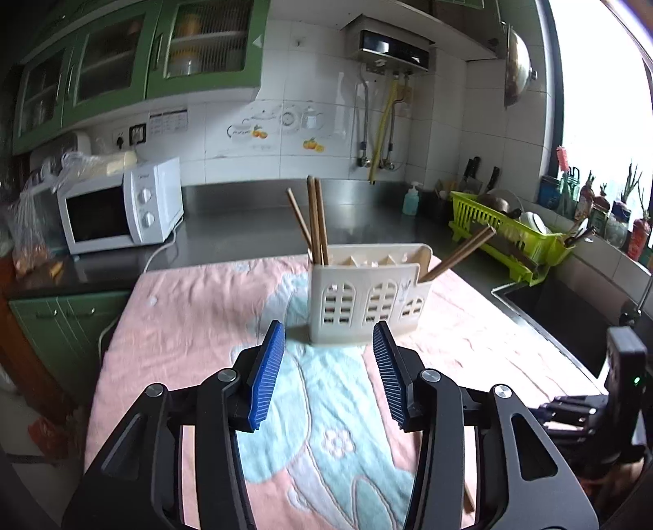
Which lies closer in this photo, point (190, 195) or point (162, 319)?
point (162, 319)

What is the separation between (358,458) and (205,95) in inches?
38.24

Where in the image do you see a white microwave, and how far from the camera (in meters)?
[122,208], 0.558 meters

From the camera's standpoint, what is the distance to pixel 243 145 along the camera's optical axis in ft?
3.051

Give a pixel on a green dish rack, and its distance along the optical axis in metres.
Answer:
(510, 234), 0.638 metres

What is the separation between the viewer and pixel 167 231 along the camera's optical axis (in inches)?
27.39

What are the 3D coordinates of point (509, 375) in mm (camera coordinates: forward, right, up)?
(314, 305, -189)

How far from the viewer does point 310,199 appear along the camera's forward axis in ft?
0.872

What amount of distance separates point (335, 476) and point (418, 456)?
10.0cm

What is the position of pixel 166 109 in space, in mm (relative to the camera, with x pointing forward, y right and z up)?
(724, -665, 634)

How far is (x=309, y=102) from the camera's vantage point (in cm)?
92.7

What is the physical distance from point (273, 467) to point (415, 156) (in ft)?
4.280

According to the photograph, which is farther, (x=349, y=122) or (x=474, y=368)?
(x=349, y=122)

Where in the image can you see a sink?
(571,318)

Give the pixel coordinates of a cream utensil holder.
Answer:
(367, 301)

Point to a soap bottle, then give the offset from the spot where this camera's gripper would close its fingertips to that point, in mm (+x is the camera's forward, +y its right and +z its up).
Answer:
(410, 200), offset (985, 382, 332)

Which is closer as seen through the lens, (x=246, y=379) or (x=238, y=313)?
(x=246, y=379)

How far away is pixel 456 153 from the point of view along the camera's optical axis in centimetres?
110.0

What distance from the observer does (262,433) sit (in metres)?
0.237

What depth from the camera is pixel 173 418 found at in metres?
0.061

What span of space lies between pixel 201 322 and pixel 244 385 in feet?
1.226

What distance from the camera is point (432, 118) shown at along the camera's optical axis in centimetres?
96.9
